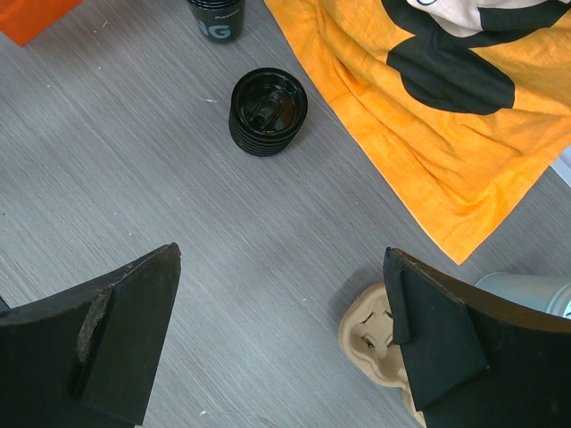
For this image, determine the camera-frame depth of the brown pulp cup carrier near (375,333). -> Maybe 0.453 m.
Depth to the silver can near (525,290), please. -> That's 0.405 m.
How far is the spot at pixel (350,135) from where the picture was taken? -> Its depth is about 0.506 m.
